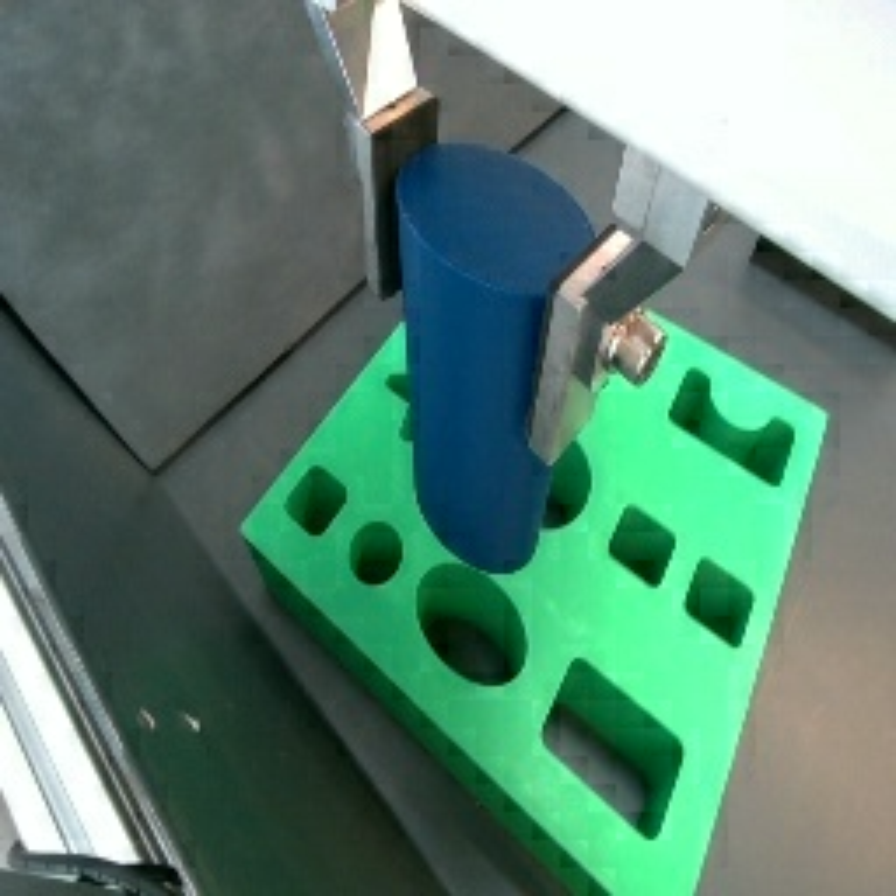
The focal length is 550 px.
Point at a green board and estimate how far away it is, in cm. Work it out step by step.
Location: (593, 694)
Edges: (256, 504), (765, 647)
Span in the image = sqrt((765 - 256)^2 + (647 - 504)^2) = 529 px
Physical span ≈ 24.8 cm
Distance = focal length * physical span / span in the image = 550 * 24.8 / 529 = 25.8 cm
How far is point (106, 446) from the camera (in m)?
0.309
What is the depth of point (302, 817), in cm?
18.8
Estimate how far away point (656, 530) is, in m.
0.278
